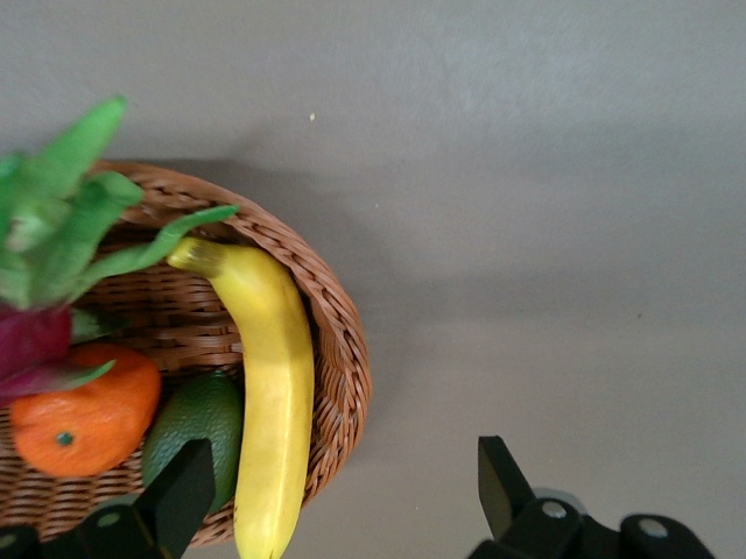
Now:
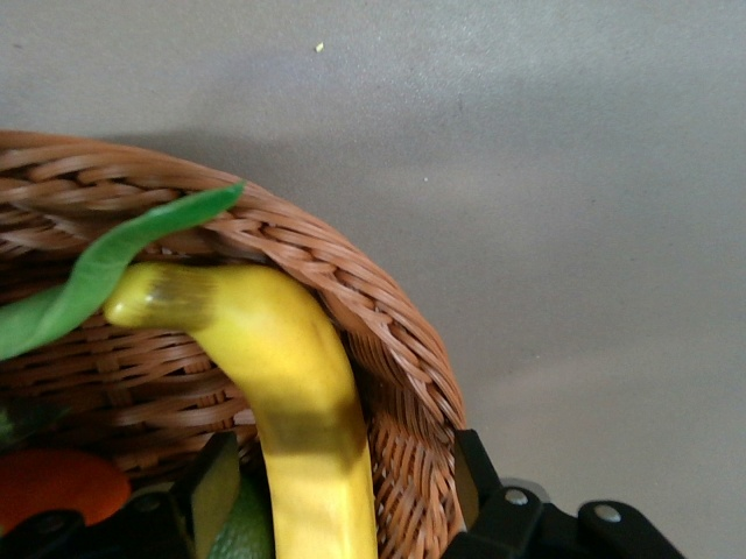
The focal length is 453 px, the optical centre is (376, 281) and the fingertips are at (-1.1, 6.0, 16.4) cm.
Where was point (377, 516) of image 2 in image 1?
[313, 424]
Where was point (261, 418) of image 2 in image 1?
[244, 338]
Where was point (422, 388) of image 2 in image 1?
[340, 333]
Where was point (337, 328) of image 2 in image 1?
[301, 293]
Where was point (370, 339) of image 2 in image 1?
[314, 300]
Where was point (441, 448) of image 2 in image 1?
[351, 375]
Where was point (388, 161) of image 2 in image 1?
[351, 191]
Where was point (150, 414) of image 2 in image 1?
[179, 335]
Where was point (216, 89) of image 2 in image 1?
[245, 137]
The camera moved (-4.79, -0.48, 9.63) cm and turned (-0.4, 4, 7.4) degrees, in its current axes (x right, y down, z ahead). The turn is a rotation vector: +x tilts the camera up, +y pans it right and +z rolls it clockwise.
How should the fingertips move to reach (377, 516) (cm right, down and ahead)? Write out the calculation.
Match in image 1: (313, 424)
Lens distortion: small
With the camera's turn undone = (313, 424) rotated by (0.4, -4, -7.4) degrees = (300, 431)
Disparity in y = 431 - 516 = -85 px
Pixels from centre = 431 - 281 = 150 px
Depth = (focal length × move down - pixels from centre × move ahead) / disparity = (453 × (-0.48) - 150 × 9.63) / (-85) = (-217.44 - 1444.5) / (-85) = -1661.94 / (-85) = 19.6 cm
Right of the camera = (x - centre x) × depth / focal length = (377 - 376) × 19.6 / 453 = 0.0 cm
Down from the camera = (y - centre y) × depth / focal length = (516 - 281) × 19.6 / 453 = 10.2 cm
Offset = (right, down, depth) - fingertips = (0.0, 10.2, 19.6) - (-1.1, 6.0, 16.4) = (1.1, 4.2, 3.2) cm
Would the fingertips close on that exact spot? no
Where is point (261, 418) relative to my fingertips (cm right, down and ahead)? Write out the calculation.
Match in image 1: (244, 338)
Lens distortion: small
With the camera's turn undone = (244, 338) rotated by (0.4, -4, -7.4) degrees = (218, 355)
Disparity in y = 355 - 418 = -63 px
Pixels from centre = 355 - 281 = 74 px
Depth = (focal length × move down - pixels from centre × move ahead) / disparity = (453 × (-0.48) - 74 × 9.63) / (-63) = (-217.44 - 712.62) / (-63) = -930.06 / (-63) = 14.8 cm
Right of the camera = (x - centre x) × depth / focal length = (261 - 376) × 14.8 / 453 = -3.8 cm
Down from the camera = (y - centre y) × depth / focal length = (418 - 281) × 14.8 / 453 = 4.5 cm
Offset = (right, down, depth) - fingertips = (-3.8, 4.5, 14.8) - (-1.1, 6.0, 16.4) = (-2.7, -1.5, -1.6) cm
Would the fingertips close on that exact spot? maybe
